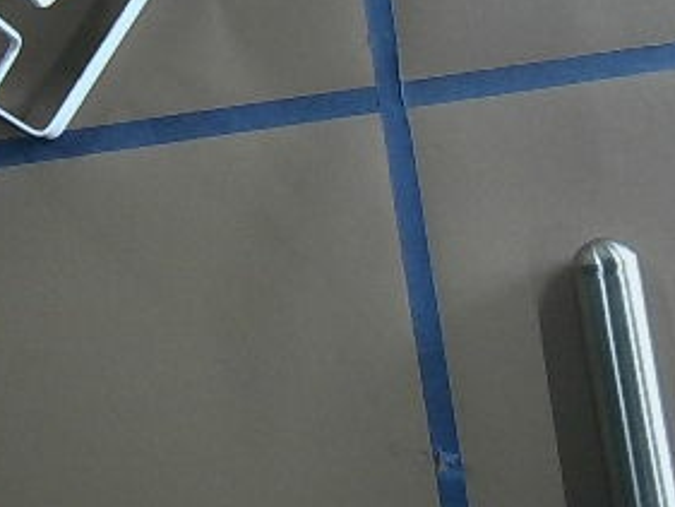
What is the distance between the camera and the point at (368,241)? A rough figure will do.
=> 40 centimetres
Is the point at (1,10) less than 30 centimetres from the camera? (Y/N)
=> N
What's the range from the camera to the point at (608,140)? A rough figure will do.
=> 40 centimetres
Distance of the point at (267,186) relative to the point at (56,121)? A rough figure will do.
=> 8 centimetres
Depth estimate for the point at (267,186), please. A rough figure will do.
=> 40 centimetres
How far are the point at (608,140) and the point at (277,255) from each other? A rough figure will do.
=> 13 centimetres
